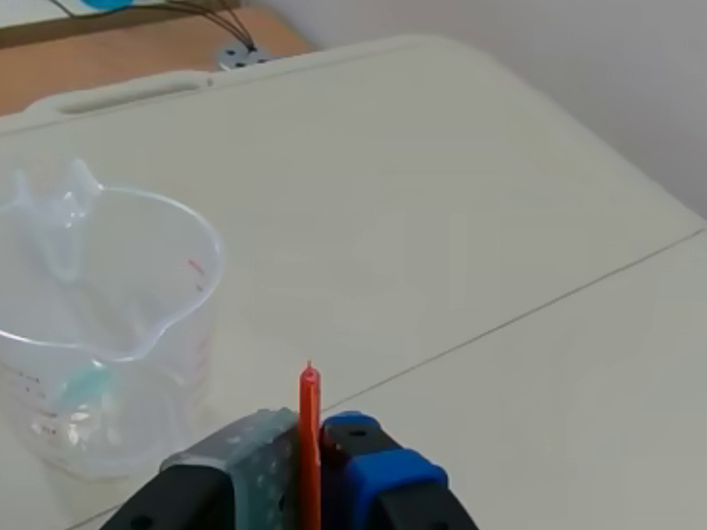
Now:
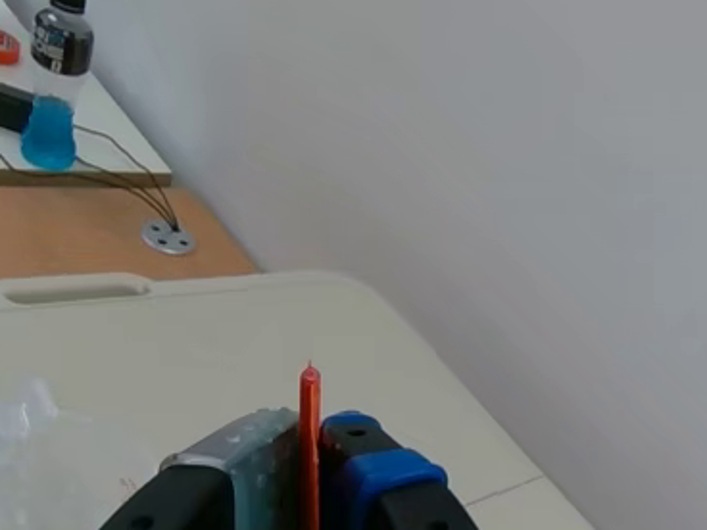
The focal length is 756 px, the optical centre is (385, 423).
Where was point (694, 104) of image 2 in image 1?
out of view
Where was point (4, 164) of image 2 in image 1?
[64, 12]
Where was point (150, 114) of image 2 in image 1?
out of view
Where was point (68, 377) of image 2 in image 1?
[136, 184]
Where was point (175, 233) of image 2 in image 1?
[252, 53]
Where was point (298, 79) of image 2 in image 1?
out of view
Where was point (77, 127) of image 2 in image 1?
out of view
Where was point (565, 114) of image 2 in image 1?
out of view
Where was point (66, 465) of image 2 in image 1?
[130, 256]
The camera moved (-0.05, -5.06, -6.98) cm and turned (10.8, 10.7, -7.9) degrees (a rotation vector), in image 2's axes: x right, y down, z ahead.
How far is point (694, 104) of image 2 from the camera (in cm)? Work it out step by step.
In image 1: out of view, so can't triangulate
Depth ≈ 59.4 cm
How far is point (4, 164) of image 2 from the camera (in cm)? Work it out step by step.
In image 1: (64, 12)
Lens distortion: too large to triangulate
Depth ≈ 96.2 cm
